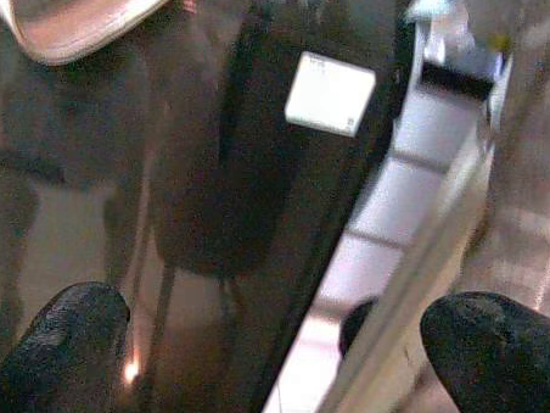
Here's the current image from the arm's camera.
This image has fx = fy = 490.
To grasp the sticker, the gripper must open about 5.5 centimetres.
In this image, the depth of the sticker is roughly 34.3 centimetres.
